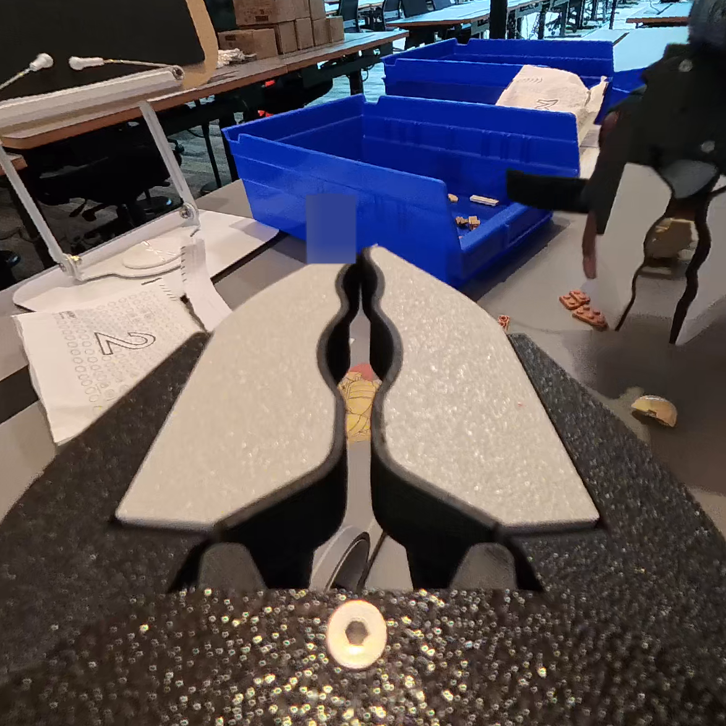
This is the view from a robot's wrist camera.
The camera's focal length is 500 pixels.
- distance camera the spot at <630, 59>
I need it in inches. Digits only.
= 45.0
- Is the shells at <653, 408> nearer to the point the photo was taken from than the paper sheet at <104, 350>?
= Yes
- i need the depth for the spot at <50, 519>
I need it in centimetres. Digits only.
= 6.6
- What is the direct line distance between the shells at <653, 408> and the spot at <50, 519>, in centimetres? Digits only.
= 29.6
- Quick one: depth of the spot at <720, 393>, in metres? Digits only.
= 0.299
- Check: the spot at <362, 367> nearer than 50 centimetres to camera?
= Yes
